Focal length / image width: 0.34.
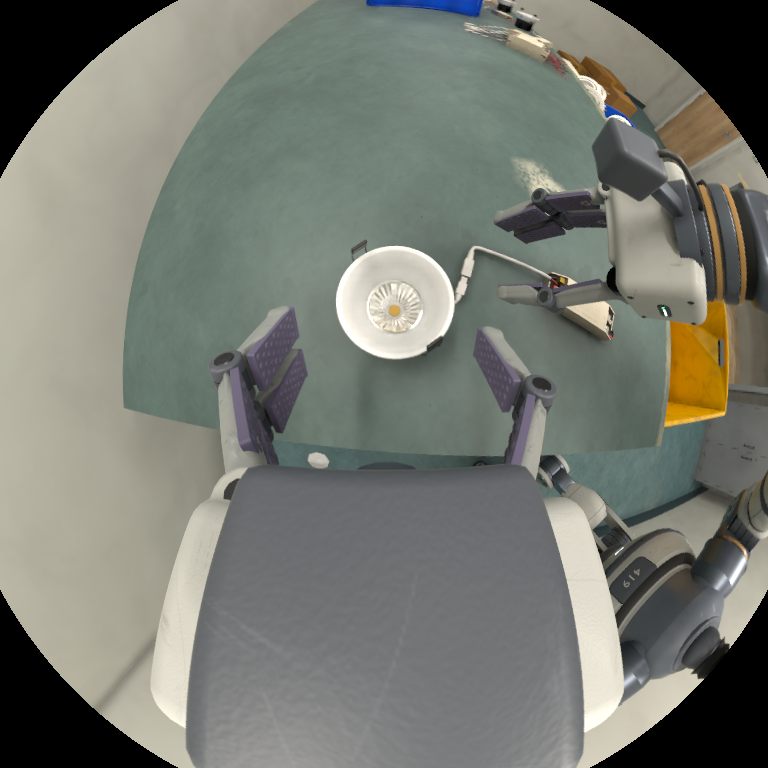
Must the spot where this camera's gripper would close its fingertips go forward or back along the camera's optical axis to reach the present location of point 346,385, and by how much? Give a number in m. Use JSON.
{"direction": "forward", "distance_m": 0.133}

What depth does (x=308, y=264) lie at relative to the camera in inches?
10.14

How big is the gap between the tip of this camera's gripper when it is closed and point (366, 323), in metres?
0.079

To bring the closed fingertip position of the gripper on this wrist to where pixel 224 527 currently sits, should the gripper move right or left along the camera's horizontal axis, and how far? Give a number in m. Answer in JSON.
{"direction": "left", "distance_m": 0.016}

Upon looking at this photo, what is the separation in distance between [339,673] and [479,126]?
48.1cm

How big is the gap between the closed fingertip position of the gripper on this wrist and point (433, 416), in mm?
151

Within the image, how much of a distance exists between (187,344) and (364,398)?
0.239 m

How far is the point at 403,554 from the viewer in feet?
0.056

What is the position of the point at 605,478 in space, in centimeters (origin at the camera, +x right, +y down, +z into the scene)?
(128.5, 54.8, 107.1)

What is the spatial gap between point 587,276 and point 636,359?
14.5 centimetres

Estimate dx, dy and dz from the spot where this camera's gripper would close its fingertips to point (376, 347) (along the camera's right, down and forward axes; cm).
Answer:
(-0.7, -0.9, 5.6)

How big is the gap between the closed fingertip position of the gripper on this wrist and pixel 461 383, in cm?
15.3

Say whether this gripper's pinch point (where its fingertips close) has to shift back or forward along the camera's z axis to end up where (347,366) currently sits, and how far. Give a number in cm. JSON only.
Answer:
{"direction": "forward", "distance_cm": 13.2}

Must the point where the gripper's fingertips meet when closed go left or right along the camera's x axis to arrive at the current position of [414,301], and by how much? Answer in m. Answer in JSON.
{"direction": "right", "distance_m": 0.023}

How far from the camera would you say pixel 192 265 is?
260mm

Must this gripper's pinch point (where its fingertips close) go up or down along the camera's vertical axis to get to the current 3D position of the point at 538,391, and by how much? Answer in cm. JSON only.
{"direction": "down", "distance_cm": 2.0}

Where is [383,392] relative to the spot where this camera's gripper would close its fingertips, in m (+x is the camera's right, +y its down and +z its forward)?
(-0.003, 0.026, 0.133)

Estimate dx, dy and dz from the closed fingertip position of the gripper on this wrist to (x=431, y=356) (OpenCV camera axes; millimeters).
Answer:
(46, -10, 129)

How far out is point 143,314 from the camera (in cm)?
26.6

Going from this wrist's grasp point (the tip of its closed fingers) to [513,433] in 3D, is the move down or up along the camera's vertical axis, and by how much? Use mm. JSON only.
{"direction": "down", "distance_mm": 35}
